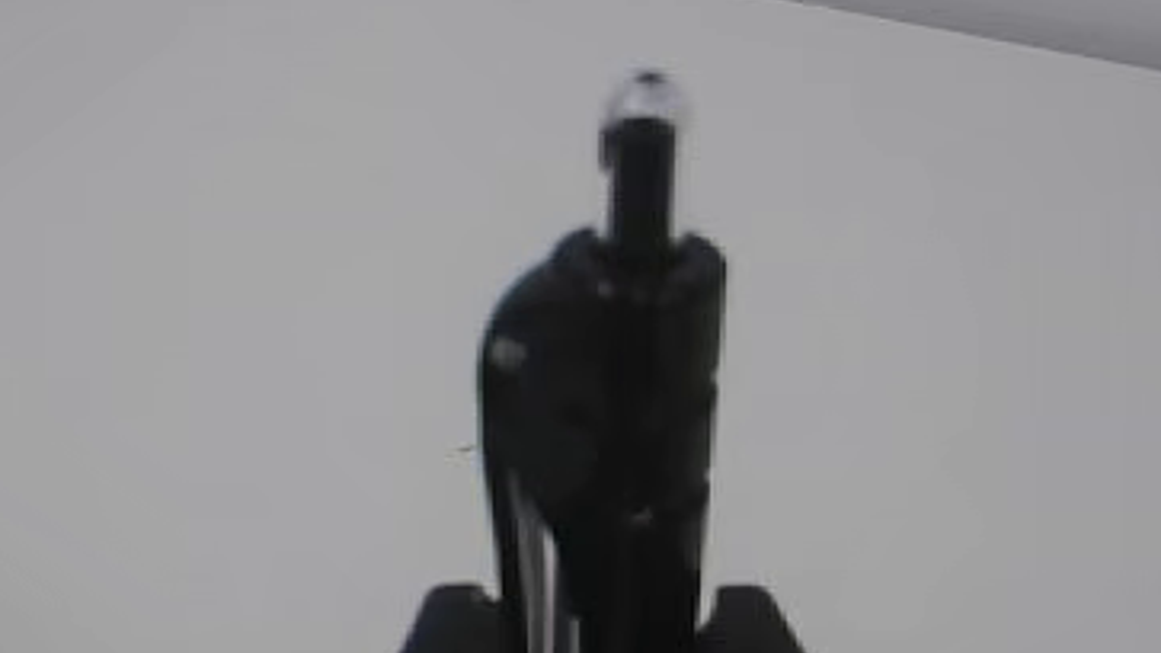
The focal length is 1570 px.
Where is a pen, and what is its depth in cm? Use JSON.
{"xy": [602, 340], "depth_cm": 10.1}
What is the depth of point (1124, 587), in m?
0.43
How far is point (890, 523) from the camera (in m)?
0.45
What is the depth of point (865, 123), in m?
0.67
